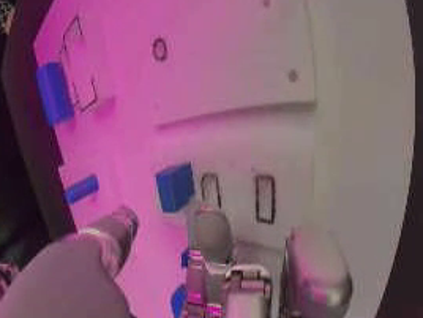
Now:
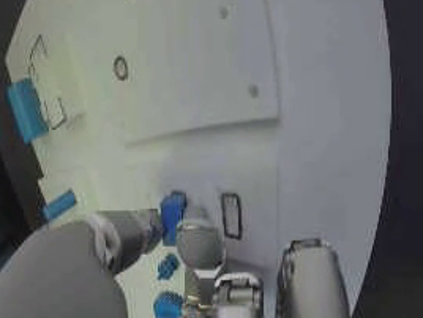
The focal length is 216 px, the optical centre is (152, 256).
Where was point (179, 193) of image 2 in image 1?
[211, 176]
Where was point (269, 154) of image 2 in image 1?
[303, 138]
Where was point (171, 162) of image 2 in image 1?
[204, 144]
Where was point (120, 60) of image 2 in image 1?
[160, 42]
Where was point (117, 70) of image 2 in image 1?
[156, 51]
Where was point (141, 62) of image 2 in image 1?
[180, 45]
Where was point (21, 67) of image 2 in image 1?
[50, 51]
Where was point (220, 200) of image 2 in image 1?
[254, 182]
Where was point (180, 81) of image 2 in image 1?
[220, 63]
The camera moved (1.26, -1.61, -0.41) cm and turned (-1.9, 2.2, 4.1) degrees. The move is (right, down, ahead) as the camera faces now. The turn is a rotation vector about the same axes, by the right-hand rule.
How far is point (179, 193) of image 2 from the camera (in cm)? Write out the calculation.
Same point in image 1: (211, 176)
Lens distortion: too large to triangulate
Estimated depth ≈ 13.7 cm
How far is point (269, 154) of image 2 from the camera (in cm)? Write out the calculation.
Same point in image 1: (303, 138)
Lens distortion: too large to triangulate
Estimated depth ≈ 9.3 cm
